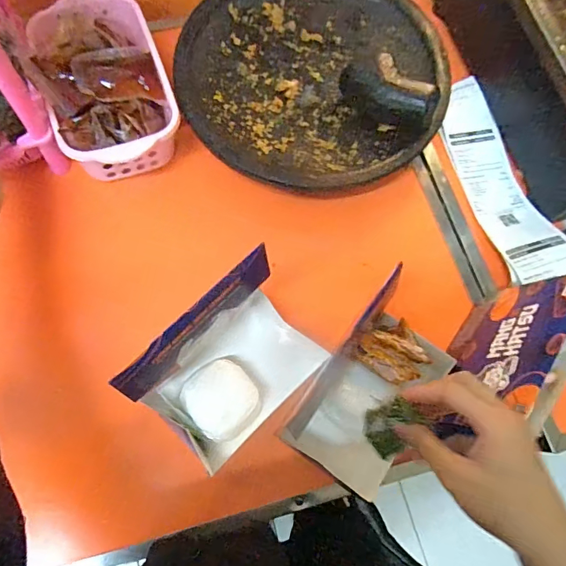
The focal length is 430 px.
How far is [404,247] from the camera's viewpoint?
22.40 inches

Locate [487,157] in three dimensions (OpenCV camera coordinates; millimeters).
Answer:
(275, -168, 627)

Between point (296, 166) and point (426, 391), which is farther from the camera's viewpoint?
point (296, 166)

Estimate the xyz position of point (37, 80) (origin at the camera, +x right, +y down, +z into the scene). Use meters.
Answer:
(-0.284, -0.232, 0.490)

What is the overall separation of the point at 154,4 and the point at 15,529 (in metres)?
0.79

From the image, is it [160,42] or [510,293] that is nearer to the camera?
[510,293]

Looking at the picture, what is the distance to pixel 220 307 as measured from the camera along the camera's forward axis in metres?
0.38

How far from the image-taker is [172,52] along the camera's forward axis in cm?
56.8

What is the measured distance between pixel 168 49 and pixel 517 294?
1.683ft

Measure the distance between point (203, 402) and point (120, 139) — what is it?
1.032 ft

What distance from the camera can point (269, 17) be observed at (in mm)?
624

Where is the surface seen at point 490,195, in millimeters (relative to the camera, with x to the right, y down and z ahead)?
(270, -112, 602)

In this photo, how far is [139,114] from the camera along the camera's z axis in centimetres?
50.8

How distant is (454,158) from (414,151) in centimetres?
10.2

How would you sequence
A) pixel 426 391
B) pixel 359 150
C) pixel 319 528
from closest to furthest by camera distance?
1. pixel 426 391
2. pixel 319 528
3. pixel 359 150

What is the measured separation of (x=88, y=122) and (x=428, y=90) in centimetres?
39.2

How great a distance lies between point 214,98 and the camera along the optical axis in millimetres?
565

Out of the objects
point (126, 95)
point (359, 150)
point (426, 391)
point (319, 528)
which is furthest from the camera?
point (359, 150)

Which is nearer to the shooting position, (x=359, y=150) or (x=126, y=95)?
(x=126, y=95)

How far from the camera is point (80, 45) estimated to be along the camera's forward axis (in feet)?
1.74

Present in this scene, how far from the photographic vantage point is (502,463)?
0.28 metres

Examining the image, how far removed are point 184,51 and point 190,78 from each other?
4.1 centimetres

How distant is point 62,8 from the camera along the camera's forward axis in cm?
53.6
